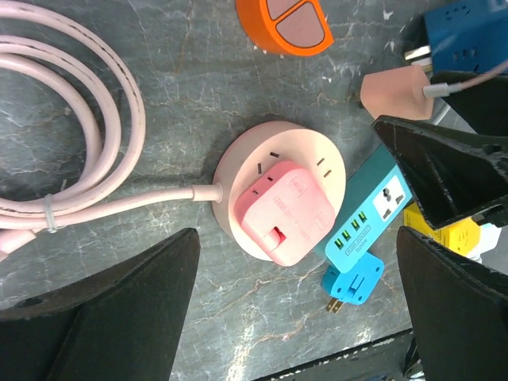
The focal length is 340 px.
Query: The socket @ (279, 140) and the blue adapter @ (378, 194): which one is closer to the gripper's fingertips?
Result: socket
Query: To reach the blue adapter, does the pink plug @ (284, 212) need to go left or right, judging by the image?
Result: right
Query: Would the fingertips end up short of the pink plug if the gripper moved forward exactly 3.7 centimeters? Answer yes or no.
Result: Yes
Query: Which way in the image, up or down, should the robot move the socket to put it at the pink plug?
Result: down
